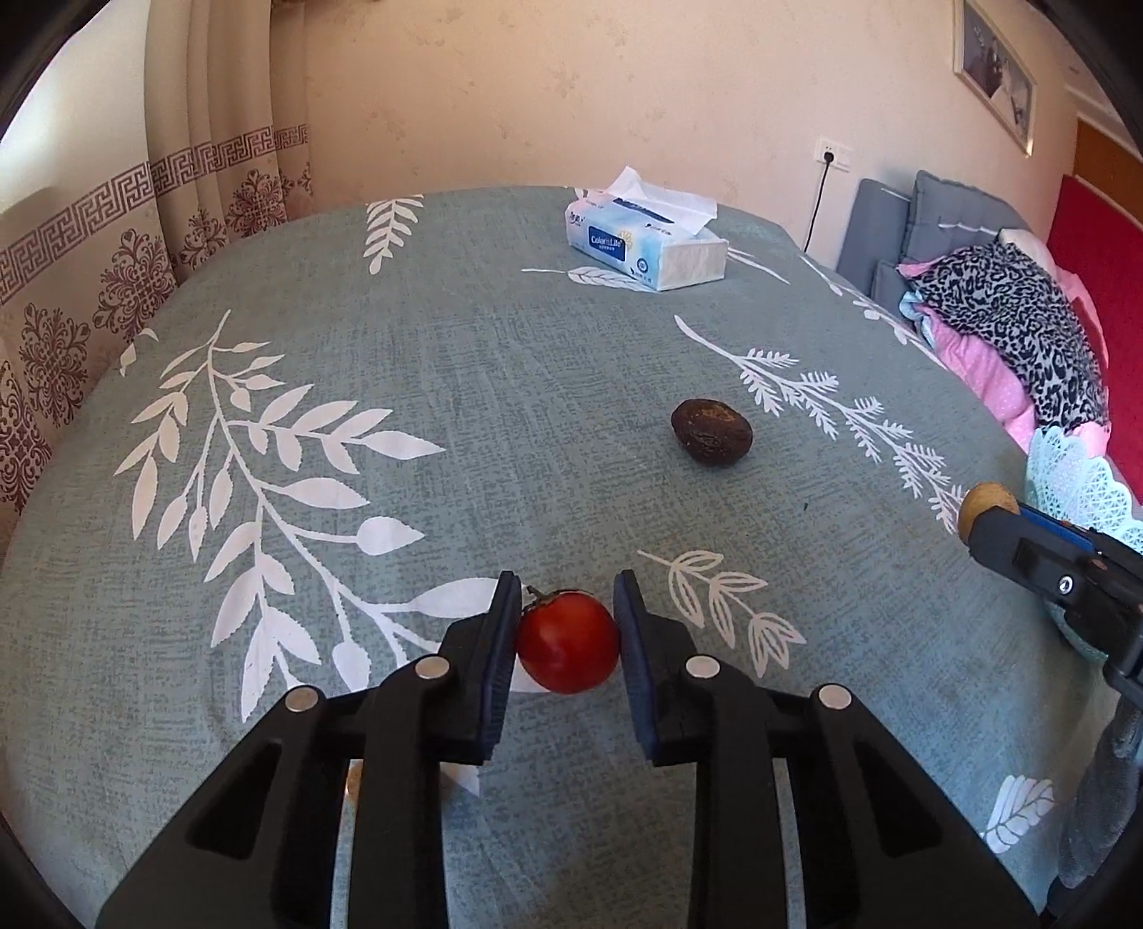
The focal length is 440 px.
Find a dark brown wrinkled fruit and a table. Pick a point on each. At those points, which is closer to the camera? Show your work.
Dark brown wrinkled fruit: pixel (711, 433), depth ~ 19.4 cm
Table: pixel (429, 358), depth ~ 24.7 cm
Depths: 19.4 < 24.7
Answer: dark brown wrinkled fruit
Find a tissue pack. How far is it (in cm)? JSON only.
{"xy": [647, 244], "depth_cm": 30.5}
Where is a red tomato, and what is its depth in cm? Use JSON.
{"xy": [568, 640], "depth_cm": 10.4}
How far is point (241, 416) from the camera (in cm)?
20.2
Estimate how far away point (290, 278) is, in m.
0.319
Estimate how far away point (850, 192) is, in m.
1.083
